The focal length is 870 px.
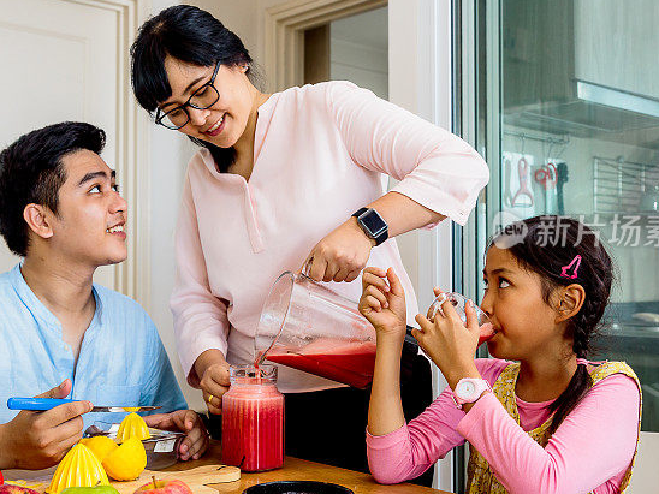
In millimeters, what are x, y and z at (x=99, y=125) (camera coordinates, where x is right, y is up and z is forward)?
(-944, 498, 3521)

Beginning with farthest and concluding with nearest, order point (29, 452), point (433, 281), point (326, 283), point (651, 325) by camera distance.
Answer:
1. point (433, 281)
2. point (651, 325)
3. point (326, 283)
4. point (29, 452)

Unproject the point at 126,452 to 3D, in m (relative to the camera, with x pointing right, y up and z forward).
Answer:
(-0.31, -0.31, 1.31)

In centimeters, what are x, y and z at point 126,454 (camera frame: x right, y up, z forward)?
(-31, -32, 131)

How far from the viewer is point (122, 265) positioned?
3.51 meters

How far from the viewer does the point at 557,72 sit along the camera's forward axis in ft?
8.25

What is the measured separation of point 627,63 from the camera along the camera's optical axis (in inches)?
93.0

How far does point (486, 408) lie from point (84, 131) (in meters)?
1.10

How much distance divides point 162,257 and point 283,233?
2069mm

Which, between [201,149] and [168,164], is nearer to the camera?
[201,149]

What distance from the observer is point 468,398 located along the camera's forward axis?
1.31 meters

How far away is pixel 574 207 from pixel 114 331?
1.32 metres

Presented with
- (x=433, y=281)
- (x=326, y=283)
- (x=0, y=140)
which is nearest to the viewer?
(x=326, y=283)

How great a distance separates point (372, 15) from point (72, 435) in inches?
163

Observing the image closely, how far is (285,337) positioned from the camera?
1409 mm

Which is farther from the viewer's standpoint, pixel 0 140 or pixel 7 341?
pixel 0 140

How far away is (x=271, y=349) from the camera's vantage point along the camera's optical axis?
142 cm

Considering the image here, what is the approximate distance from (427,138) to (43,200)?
85 cm

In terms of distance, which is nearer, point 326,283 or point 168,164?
point 326,283

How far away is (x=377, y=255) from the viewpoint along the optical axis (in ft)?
5.36

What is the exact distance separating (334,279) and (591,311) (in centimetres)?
44

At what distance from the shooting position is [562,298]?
1484 millimetres

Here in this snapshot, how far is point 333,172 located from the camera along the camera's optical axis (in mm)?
1649
